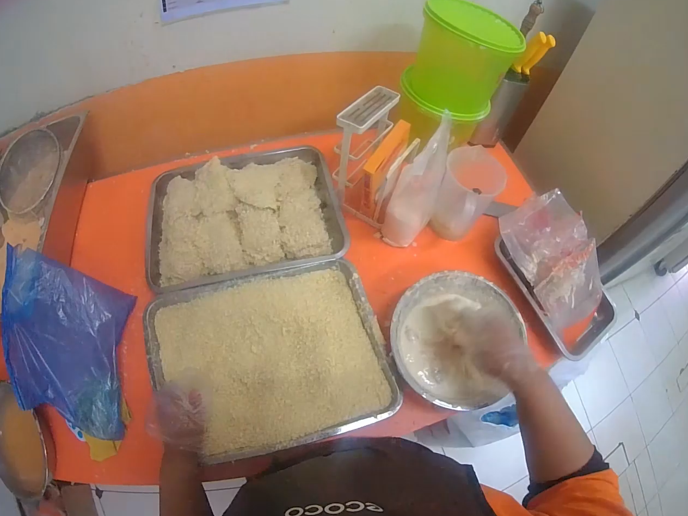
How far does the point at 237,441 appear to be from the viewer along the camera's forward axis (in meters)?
0.427

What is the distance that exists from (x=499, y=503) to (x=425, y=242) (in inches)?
20.27

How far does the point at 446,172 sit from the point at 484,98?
0.665ft

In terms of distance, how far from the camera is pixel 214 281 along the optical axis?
53.4cm

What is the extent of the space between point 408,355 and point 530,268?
27.0 cm

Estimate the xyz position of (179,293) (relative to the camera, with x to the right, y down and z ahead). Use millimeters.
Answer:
(-285, 64, 528)

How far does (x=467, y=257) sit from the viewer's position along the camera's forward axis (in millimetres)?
660

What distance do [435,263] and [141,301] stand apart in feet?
1.908

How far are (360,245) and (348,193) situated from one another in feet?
0.339

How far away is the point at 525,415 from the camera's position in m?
0.351

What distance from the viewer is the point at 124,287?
0.557 metres

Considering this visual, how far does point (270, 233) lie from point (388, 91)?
0.341m

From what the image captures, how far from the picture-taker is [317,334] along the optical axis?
0.513m

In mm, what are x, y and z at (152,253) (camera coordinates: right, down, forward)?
(-361, -2, 555)

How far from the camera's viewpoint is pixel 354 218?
0.653 metres

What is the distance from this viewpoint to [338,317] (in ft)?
1.748

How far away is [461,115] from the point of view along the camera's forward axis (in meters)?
0.622

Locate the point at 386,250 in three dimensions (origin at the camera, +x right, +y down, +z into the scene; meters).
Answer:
(0.082, -0.014, 0.644)
